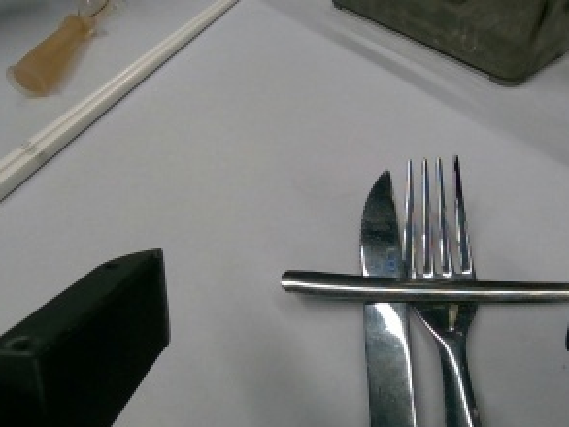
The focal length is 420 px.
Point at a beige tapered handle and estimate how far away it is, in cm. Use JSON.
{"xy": [37, 72], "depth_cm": 25.1}
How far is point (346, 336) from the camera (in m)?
0.136
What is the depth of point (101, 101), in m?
0.234
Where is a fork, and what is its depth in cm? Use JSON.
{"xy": [445, 317], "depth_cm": 13.4}
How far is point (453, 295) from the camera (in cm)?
13.6
